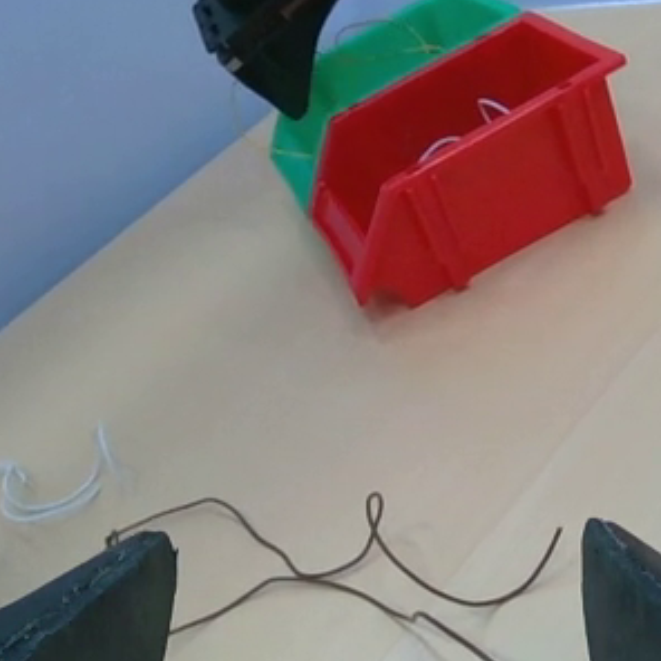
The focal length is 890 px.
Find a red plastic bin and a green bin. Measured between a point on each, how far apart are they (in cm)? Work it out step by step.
Red plastic bin: pixel (414, 226), depth ≈ 45.7 cm
Green bin: pixel (458, 14), depth ≈ 61.6 cm
Difference across the image ≈ 19.0 cm
Depth difference = 61.6 - 45.7 = 15.9 cm
Distance = sqrt(difference across the image^2 + depth difference^2) = sqrt(19.0^2 + 15.9^2) = 24.8 cm
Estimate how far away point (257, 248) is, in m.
0.62
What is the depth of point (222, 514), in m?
0.43
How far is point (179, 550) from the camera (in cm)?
42.9
